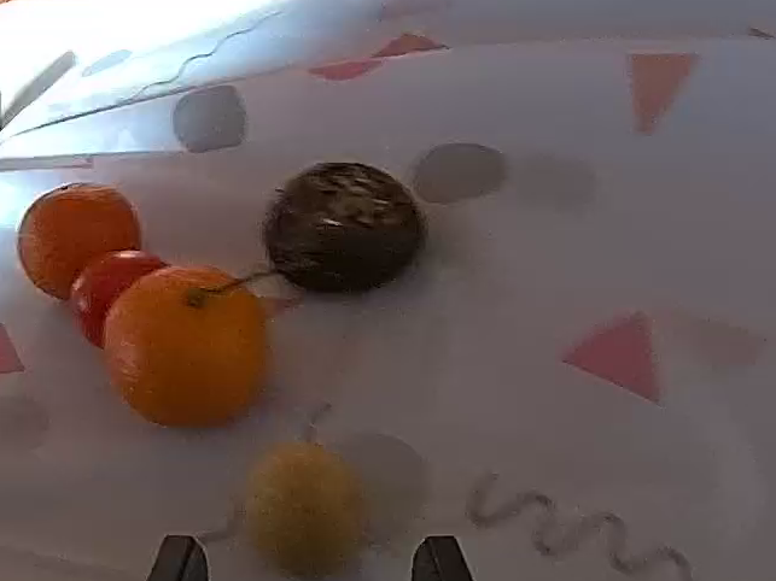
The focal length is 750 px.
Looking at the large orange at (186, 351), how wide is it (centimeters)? 3.9 cm.
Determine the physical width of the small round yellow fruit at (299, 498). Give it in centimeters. 2.4 cm.
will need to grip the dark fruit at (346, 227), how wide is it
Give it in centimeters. 4.5 cm.
